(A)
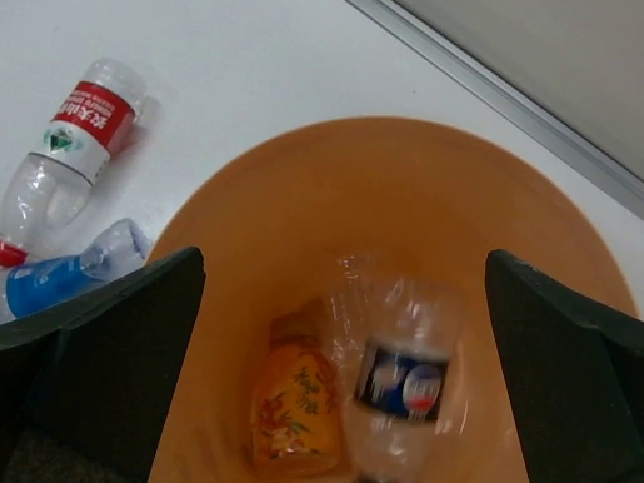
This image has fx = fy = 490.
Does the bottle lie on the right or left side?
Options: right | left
left

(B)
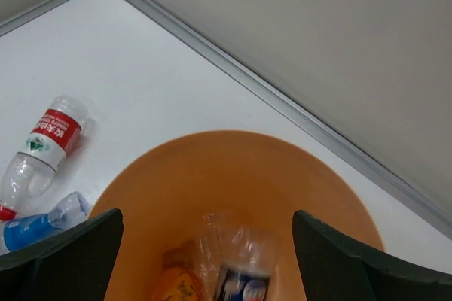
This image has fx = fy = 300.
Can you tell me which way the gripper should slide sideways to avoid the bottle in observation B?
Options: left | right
right

